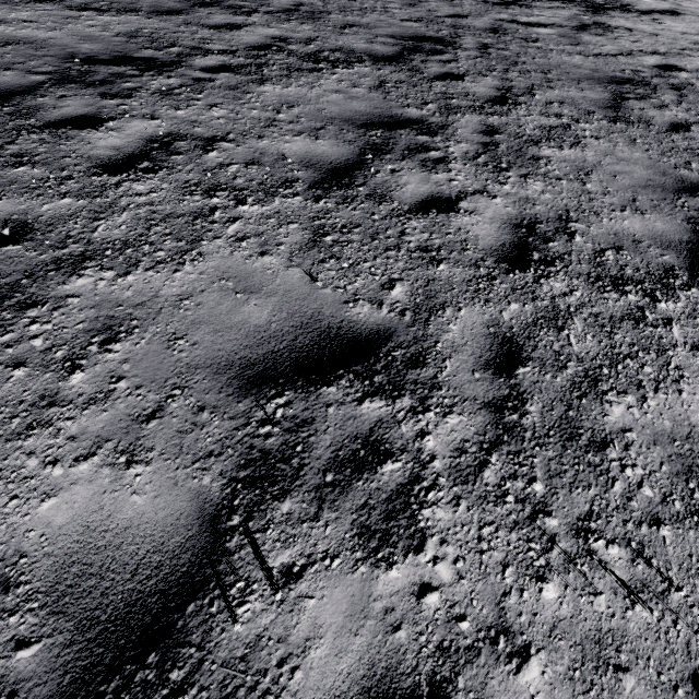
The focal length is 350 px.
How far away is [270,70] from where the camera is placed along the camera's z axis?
5.43 metres

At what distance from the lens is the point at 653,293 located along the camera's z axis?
342 centimetres

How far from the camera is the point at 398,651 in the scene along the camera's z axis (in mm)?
1665

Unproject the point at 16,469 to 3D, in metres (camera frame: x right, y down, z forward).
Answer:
(-1.82, 0.65, 1.91)

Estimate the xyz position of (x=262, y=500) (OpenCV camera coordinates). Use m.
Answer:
(-0.49, 0.85, 1.96)

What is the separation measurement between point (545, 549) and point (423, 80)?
23.0ft

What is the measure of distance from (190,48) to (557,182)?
5945 millimetres

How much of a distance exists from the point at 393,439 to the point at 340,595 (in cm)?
88

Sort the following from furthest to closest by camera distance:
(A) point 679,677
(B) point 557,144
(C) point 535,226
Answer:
(B) point 557,144, (C) point 535,226, (A) point 679,677

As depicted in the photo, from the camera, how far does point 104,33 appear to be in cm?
552

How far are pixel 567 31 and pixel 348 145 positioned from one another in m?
9.16

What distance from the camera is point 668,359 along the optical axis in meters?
2.93

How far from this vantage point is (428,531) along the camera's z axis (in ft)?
6.47

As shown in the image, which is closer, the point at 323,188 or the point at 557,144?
the point at 323,188

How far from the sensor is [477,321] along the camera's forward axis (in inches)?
115

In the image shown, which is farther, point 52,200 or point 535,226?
point 535,226

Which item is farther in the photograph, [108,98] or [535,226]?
[108,98]

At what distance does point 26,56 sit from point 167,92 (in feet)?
7.00

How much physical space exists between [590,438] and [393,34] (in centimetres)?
863

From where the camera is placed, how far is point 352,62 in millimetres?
6055

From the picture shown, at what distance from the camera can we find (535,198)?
13.7 ft

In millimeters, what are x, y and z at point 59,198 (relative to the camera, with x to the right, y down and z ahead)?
(-2624, -1369, 3162)

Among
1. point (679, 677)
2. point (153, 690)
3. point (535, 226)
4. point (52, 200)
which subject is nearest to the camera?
point (153, 690)
